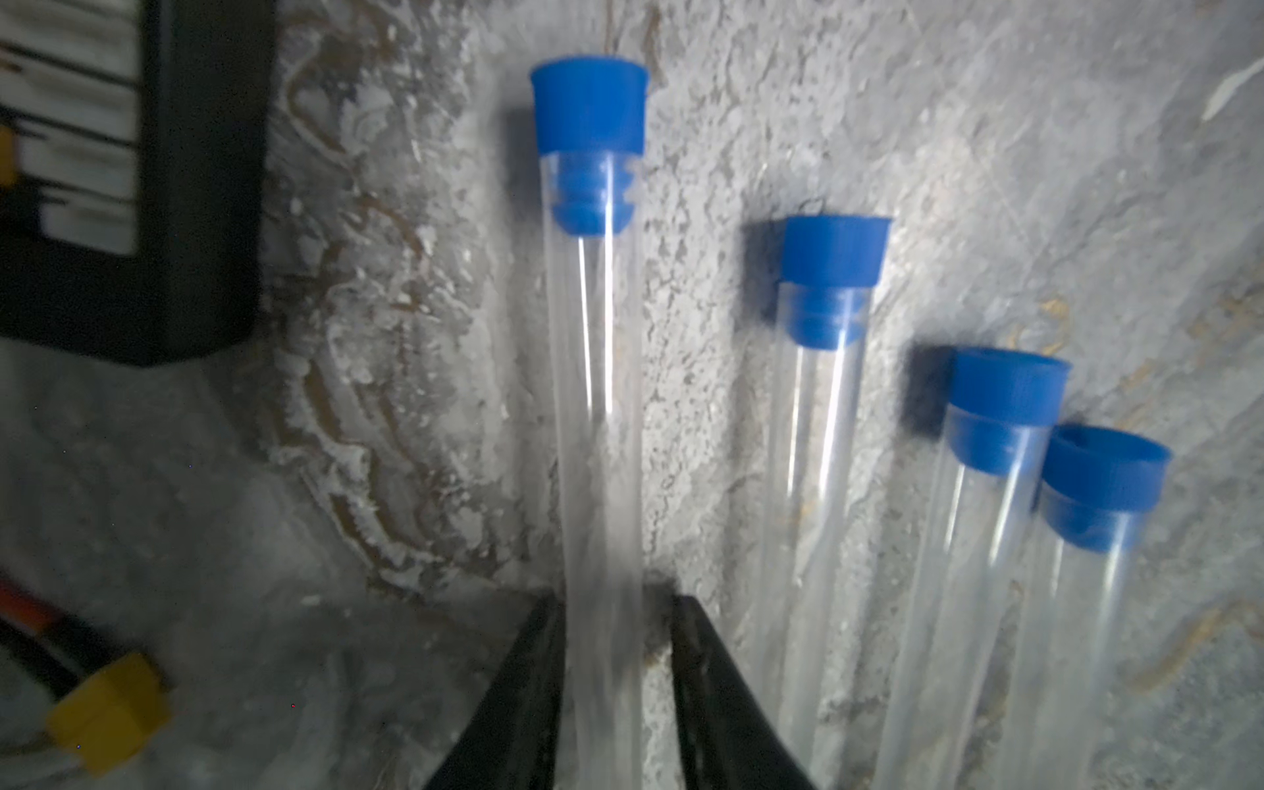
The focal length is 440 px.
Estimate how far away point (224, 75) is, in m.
0.06
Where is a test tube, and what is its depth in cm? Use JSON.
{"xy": [1007, 385], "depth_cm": 7.7}
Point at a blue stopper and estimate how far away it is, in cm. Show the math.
Location: (1103, 467)
Endpoints: (1085, 548), (1115, 430)
Size in the image = sqrt((1115 - 1085)^2 + (548 - 430)^2) = 122 px
True size ≈ 2.3 cm
Distance = focal length * true size / size in the image = 440 * 2.3 / 122 = 8.3 cm
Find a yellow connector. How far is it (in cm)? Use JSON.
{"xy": [103, 722], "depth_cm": 8.5}
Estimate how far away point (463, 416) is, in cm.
8.5
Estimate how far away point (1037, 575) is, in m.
0.10
